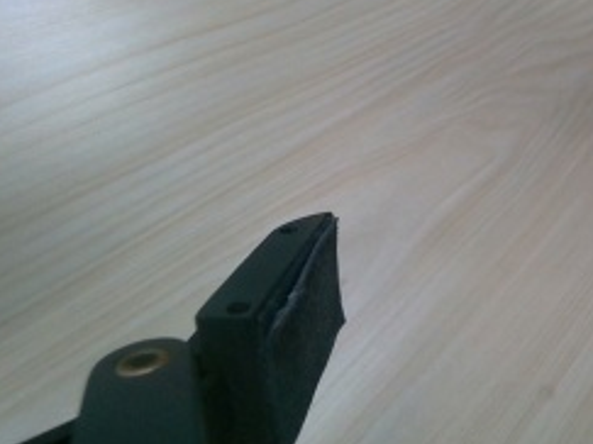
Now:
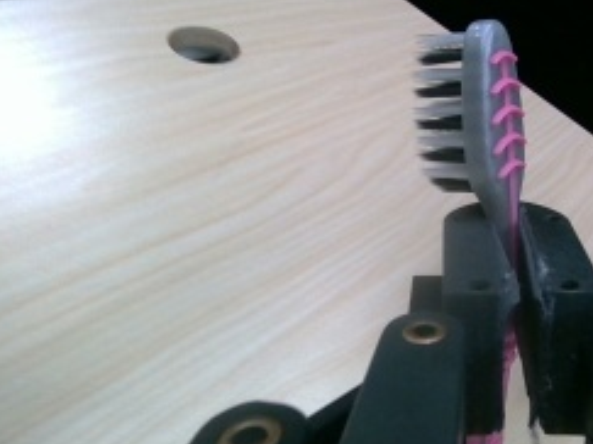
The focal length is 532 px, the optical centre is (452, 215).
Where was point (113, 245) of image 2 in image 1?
[144, 34]
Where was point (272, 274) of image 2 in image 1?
[317, 69]
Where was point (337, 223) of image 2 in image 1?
[386, 24]
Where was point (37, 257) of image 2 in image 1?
[64, 42]
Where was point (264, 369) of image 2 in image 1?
[317, 157]
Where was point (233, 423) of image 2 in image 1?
on the gripper
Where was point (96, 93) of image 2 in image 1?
out of view
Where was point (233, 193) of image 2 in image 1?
out of view
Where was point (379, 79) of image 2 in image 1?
out of view
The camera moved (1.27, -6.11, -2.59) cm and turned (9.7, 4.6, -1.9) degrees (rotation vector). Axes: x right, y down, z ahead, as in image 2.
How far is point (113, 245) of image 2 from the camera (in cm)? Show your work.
Same point in image 1: (144, 34)
Lens distortion: small
With the camera's turn undone = (144, 34) rotated by (-9.7, -4.6, 1.9) degrees = (104, 113)
Disparity in y = 113 - 245 = -132 px
Pixels from centre = 113 - 215 = -102 px
Depth = (focal length * move down - pixels from centre * move ahead) / disparity = (532 * (-6.11) - (-102) * (-2.59)) / (-132) = (-3250.52 - 264.18) / (-132) = -3514.7 / (-132) = 26.6 cm
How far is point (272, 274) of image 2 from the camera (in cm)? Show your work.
Same point in image 1: (317, 69)
Lens distortion: small
With the camera's turn undone = (317, 69) rotated by (-9.7, -4.6, 1.9) degrees = (279, 155)
Disparity in y = 155 - 274 = -119 px
Pixels from centre = 155 - 215 = -60 px
Depth = (focal length * move down - pixels from centre * move ahead) / disparity = (532 * (-6.11) - (-60) * (-2.59)) / (-119) = (-3250.52 - 155.4) / (-119) = -3405.92 / (-119) = 28.6 cm
